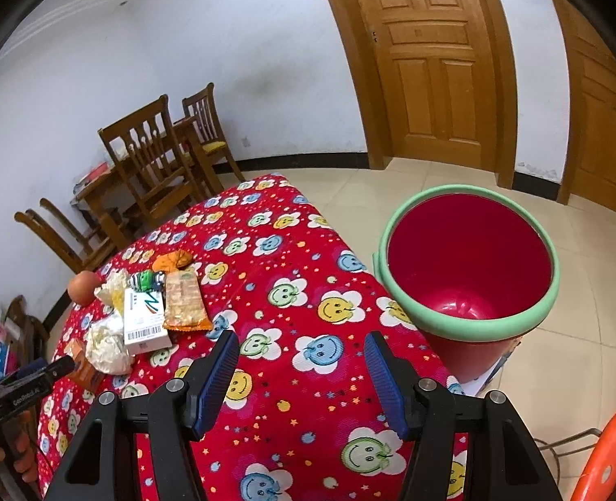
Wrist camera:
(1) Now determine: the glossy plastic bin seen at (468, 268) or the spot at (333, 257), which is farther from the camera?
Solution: The glossy plastic bin seen at (468, 268) is farther.
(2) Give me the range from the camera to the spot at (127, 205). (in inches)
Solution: 72.8 inches or so.
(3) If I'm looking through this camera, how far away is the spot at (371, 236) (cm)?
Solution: Roughly 114.6 centimeters from the viewpoint.
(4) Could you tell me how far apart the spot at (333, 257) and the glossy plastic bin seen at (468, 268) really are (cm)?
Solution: Roughly 30.5 centimeters in a straight line.
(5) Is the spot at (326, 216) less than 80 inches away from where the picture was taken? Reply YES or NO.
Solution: YES
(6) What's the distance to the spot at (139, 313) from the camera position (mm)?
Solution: Roughly 219 millimeters from the viewpoint.
